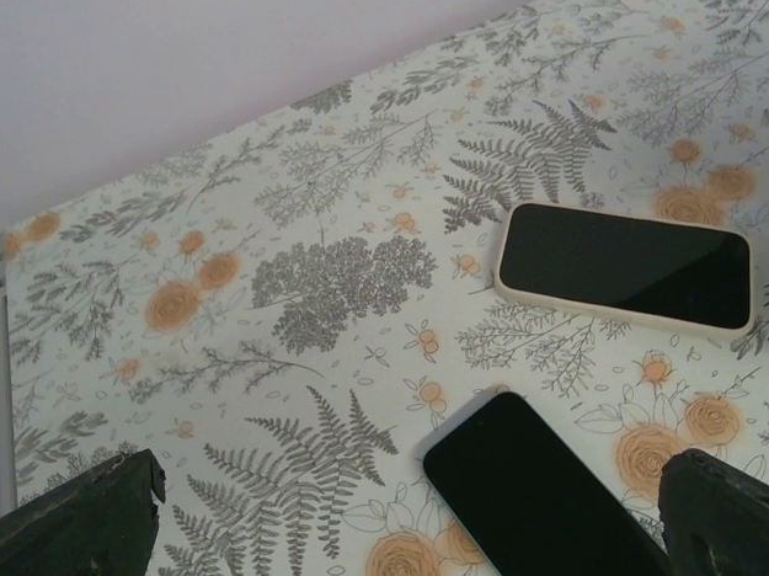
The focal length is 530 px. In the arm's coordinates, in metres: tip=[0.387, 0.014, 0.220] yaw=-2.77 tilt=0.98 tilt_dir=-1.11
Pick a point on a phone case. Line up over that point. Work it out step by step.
Phone case: pixel (541, 300)
Going straight down, the gripper lands at: (466, 566)
Gap right in the picture ≈ 0.058 m
Gap up in the picture ≈ 0.149 m
Picture right, in the arm's axes = (cos(yaw), sin(yaw)) = (cos(-2.77), sin(-2.77)) = (-0.932, -0.363)
Picture up, in the arm's axes = (-sin(yaw), cos(yaw)) = (0.363, -0.932)
Move = gap right * picture right + gap up * picture up = 0.058 * (-0.932, -0.363) + 0.149 * (0.363, -0.932) = (0.000, -0.160) m
Goal = tip + move = (0.387, 0.014) + (0.000, -0.160) = (0.387, -0.146) m
Distance to move = sqrt(0.000^2 + (-0.160)^2) = 0.160 m
Lined up to begin with (within 0.02 m)? 0.160 >= 0.02, so no
